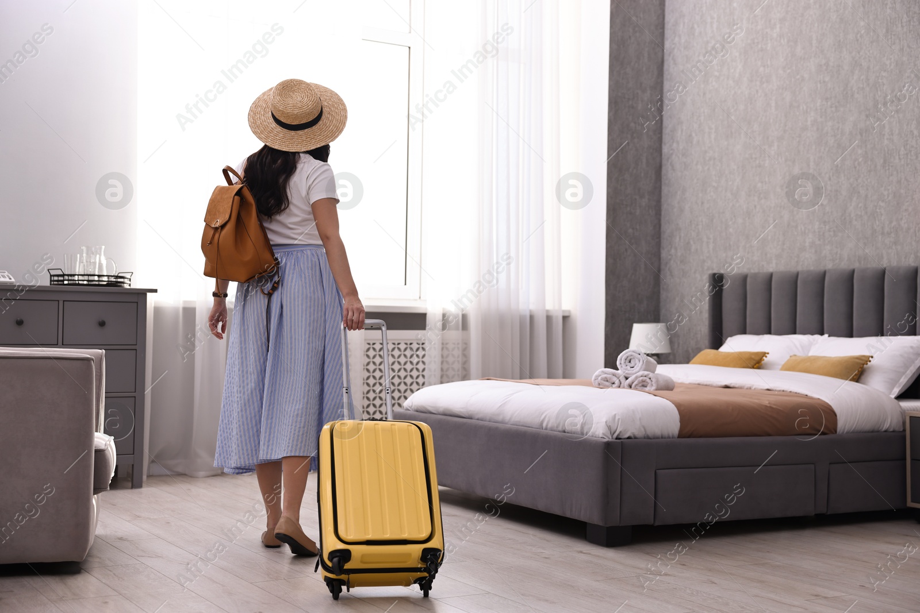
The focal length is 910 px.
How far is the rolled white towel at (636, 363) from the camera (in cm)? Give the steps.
Endpoints: (616, 364), (657, 364)
Actual span ≈ 16.9 cm
Apparent span = 657 − 616 = 41 px
Depth = focal length × actual span ÷ apparent span = 910 × 16.9 ÷ 41 = 375.1 cm
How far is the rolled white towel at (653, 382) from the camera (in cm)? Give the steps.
Endpoints: (625, 381), (674, 381)
Actual span ≈ 19.6 cm
Apparent span = 674 − 625 = 49 px
Depth = focal length × actual span ÷ apparent span = 910 × 19.6 ÷ 49 = 364.0 cm
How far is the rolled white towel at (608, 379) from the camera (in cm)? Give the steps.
Endpoints: (591, 379), (626, 379)
Actual span ≈ 14.3 cm
Apparent span = 626 − 591 = 35 px
Depth = focal length × actual span ÷ apparent span = 910 × 14.3 ÷ 35 = 371.8 cm
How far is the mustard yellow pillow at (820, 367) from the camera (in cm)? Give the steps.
Endpoints: (780, 368), (863, 368)
Actual span ≈ 35.4 cm
Apparent span = 863 − 780 = 83 px
Depth = focal length × actual span ÷ apparent span = 910 × 35.4 ÷ 83 = 388.1 cm
